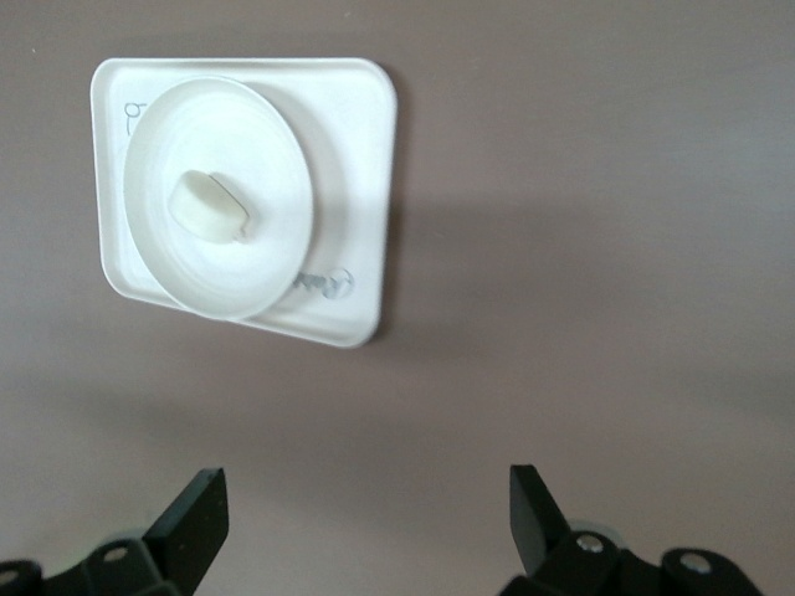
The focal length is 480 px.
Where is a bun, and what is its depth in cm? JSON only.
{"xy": [215, 204], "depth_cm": 39.7}
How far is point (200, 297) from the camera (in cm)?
44.8
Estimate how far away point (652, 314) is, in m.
0.32
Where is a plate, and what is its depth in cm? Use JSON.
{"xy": [267, 163], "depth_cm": 40.3}
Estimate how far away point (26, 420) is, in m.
0.61
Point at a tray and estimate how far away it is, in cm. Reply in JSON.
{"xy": [365, 185], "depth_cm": 37.6}
